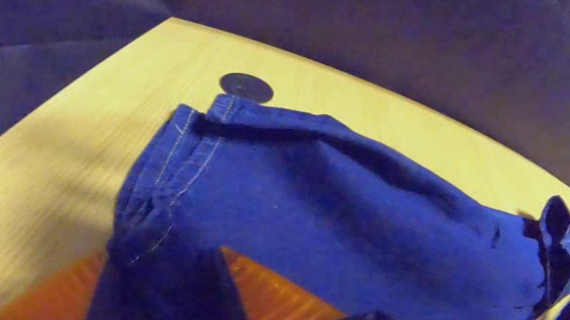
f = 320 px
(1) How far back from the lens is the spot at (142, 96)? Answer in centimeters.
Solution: 23.6 cm or so.
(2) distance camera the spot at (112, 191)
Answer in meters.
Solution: The camera is 0.167 m from the spot at (112, 191).
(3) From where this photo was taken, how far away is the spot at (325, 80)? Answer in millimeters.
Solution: The spot at (325, 80) sits about 364 mm away.
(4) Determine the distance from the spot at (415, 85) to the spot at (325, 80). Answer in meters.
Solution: I'd say 0.137 m.
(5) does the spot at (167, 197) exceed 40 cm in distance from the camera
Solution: No.
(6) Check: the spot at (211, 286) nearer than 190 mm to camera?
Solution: Yes.
